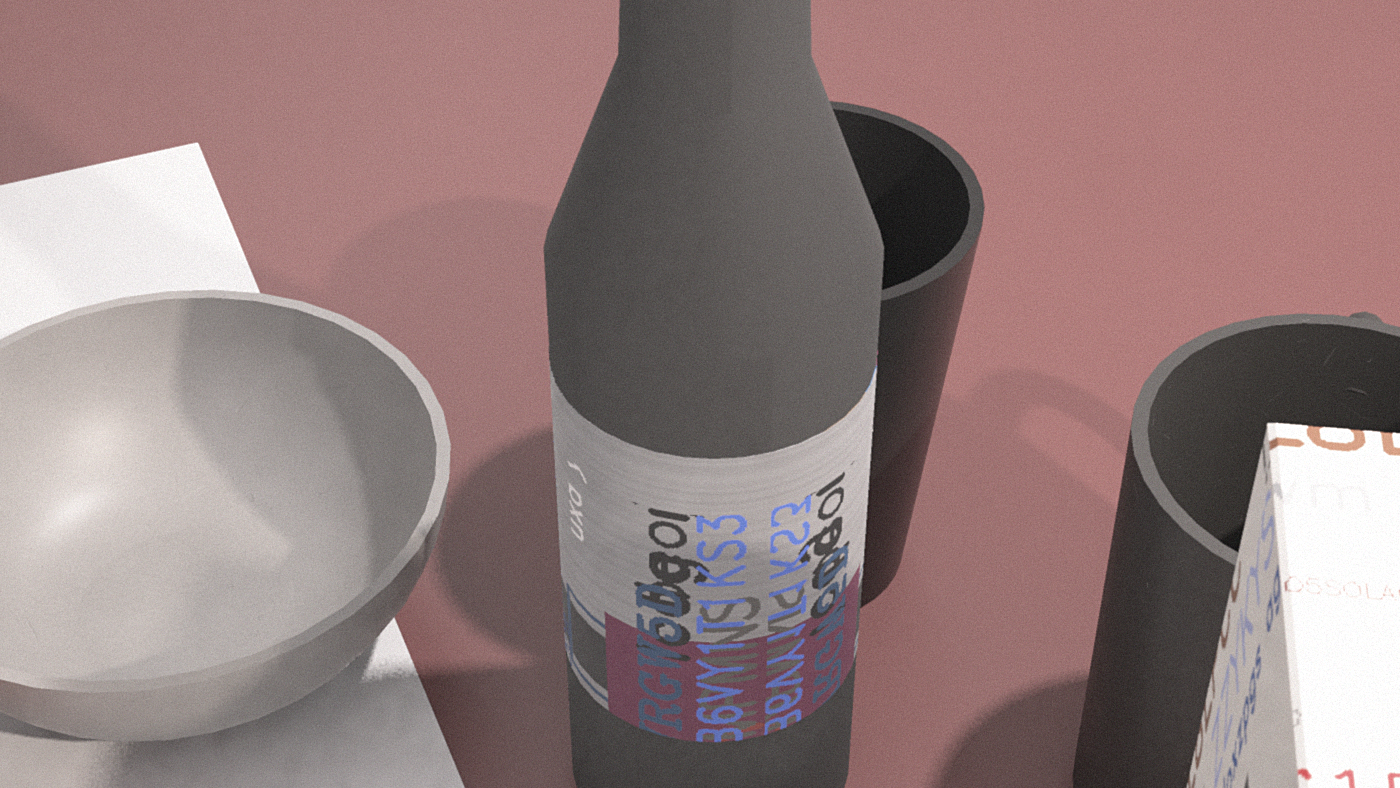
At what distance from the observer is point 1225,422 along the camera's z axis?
1.506 feet

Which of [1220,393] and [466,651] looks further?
[466,651]

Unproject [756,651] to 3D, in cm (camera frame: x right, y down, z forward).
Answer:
(1.1, 4.8, 42.8)

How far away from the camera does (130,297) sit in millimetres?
535

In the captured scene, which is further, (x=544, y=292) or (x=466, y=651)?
(x=544, y=292)

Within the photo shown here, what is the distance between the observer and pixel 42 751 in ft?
1.61

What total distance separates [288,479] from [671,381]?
0.605ft

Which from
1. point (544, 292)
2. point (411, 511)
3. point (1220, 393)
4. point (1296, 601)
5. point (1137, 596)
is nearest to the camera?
point (1296, 601)

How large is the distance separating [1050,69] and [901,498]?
0.23m

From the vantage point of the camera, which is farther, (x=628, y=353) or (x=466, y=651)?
(x=466, y=651)

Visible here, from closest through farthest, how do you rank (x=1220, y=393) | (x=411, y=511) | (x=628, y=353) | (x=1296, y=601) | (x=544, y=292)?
(x=1296, y=601), (x=628, y=353), (x=1220, y=393), (x=411, y=511), (x=544, y=292)

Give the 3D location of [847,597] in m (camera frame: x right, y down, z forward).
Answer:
(0.028, 0.039, 0.438)

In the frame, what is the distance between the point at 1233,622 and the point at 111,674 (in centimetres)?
30.4

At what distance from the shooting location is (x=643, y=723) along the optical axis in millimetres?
444

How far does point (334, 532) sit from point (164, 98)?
0.683ft

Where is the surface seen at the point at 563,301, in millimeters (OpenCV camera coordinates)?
(-23, -16, 390)

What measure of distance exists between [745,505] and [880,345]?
0.228 feet

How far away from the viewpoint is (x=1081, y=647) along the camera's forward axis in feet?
1.69

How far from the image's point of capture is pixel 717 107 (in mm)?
363

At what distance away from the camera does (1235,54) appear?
701mm

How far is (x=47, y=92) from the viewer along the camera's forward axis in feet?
2.25

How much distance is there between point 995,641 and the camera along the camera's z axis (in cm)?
51.7

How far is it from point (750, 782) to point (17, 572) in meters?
0.18
